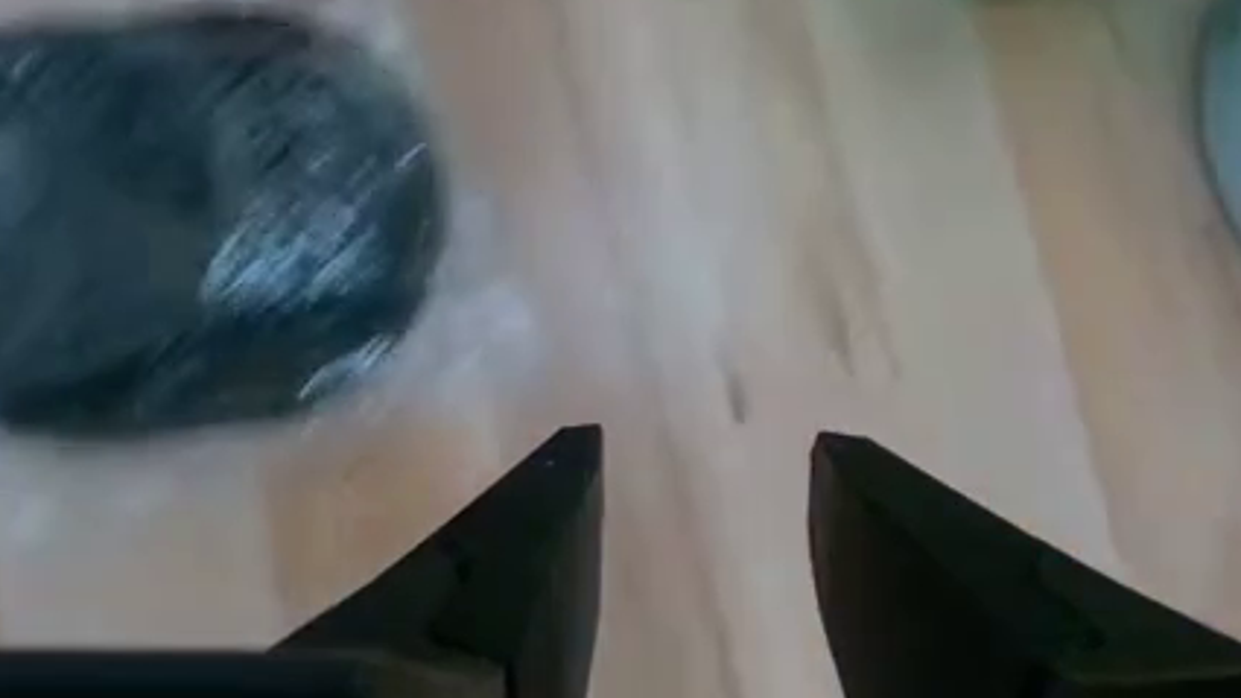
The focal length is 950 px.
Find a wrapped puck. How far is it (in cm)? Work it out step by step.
Position in the image: (135, 211)
Edge pixels: (124, 19), (163, 432)
Size in pixels = sqrt((163 - 124)^2 + (432 - 19)^2) = 415 px
Real size ≈ 7.1 cm
Depth = focal length * real size / size in pixels = 950 * 7.1 / 415 = 16.3 cm
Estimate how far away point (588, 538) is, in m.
0.087
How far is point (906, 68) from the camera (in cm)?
21.5
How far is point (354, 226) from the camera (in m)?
0.168
